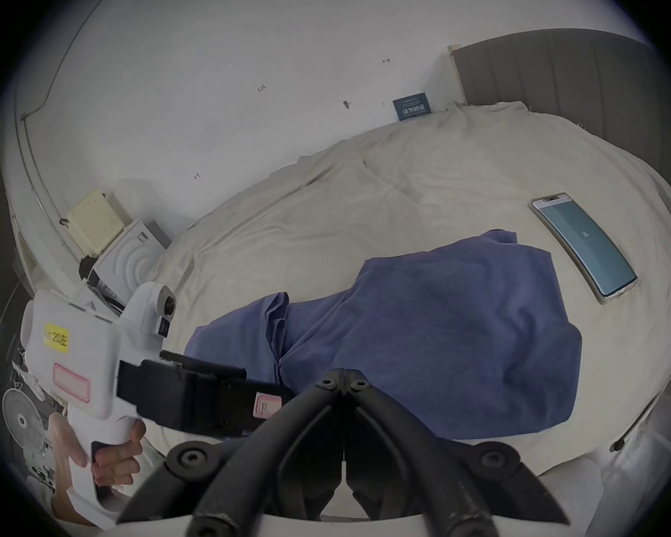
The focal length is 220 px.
Measured in 3D, the distance from point 424,213 to the shirt at 431,331 is 19.6 cm.
Of the two, point 252,198 and the shirt at 431,331, the one nearest the camera is the shirt at 431,331.
Seen from the camera, point 424,213 lies at a depth of 27.7 cm.
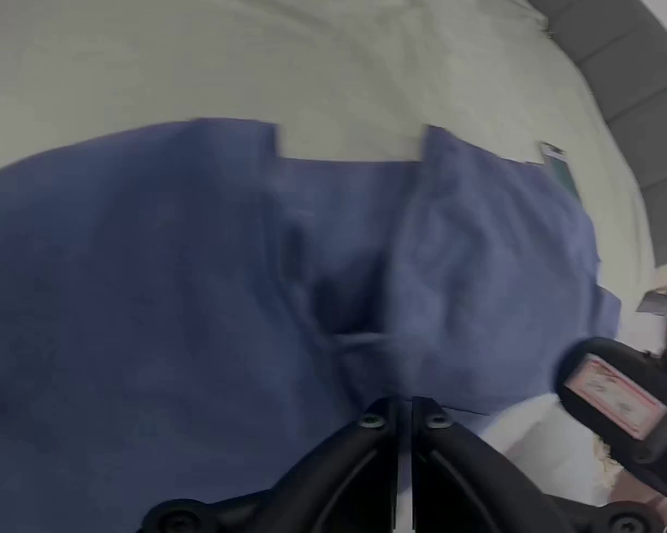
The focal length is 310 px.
Measured in 3D, the distance from point 147,408 to point 486,315 is 14.6 cm.
Of the two, the shirt at 132,296 and point 615,131, the one nearest the camera is the shirt at 132,296.
Seen from the camera, point 486,315 lies at a depth of 12.9 cm.
